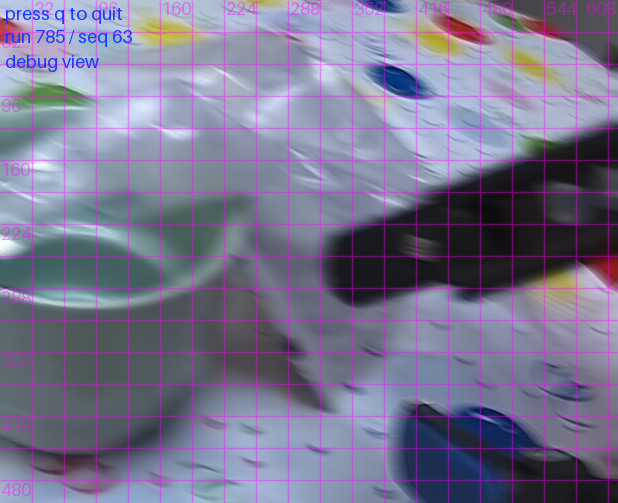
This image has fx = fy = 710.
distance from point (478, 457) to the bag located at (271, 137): 3.9in
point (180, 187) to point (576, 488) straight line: 4.2in
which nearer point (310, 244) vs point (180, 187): point (180, 187)
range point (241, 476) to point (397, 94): 11.6in
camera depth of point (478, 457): 4.3in
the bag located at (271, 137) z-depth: 7.1in
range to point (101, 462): 7.8in
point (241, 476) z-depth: 8.1in
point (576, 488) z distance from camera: 3.6in
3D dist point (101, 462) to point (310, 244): 3.5in
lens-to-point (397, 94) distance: 17.2in
